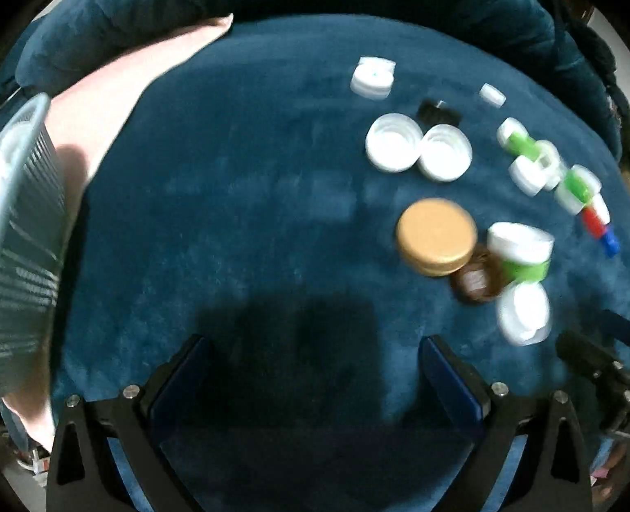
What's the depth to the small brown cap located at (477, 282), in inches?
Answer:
~4.2 in
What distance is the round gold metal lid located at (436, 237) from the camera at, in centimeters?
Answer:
~10.2 cm
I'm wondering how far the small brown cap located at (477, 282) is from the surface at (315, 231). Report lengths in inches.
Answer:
~3.4 in
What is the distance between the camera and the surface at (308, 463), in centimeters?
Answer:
~8.5 cm
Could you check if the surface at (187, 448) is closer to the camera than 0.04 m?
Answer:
no
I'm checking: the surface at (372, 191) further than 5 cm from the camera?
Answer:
yes
